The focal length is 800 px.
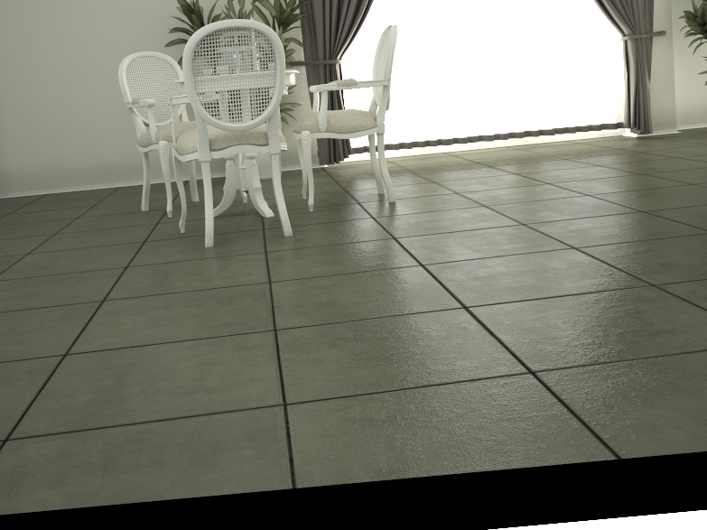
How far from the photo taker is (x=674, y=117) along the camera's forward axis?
7.55 metres

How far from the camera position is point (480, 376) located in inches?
76.5

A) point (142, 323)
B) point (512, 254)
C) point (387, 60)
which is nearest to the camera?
point (142, 323)

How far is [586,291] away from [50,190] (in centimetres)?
557

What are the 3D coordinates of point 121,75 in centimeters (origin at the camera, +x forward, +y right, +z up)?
(511, -153, 124)

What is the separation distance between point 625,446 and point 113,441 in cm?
104

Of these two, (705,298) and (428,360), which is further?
(705,298)

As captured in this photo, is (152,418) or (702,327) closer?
(152,418)

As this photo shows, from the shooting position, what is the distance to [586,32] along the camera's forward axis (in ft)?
23.5

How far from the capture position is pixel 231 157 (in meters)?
4.69

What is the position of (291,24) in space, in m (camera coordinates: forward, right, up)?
(6.50, -0.52, 2.01)

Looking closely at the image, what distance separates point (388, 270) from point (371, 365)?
3.34 ft

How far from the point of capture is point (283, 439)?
1693 millimetres

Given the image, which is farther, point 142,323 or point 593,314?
point 142,323

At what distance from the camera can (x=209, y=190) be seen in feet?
12.5

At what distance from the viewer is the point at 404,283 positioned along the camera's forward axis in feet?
9.37

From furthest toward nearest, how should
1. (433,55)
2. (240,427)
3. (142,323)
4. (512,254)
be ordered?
(433,55) > (512,254) > (142,323) > (240,427)

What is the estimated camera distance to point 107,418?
6.16 feet

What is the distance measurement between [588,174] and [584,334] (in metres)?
3.27

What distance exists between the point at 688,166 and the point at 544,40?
95.6 inches

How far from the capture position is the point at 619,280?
8.73 feet

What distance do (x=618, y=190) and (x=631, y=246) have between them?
4.71 ft

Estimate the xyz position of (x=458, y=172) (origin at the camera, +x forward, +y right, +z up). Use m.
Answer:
(5.96, 0.79, 0.70)
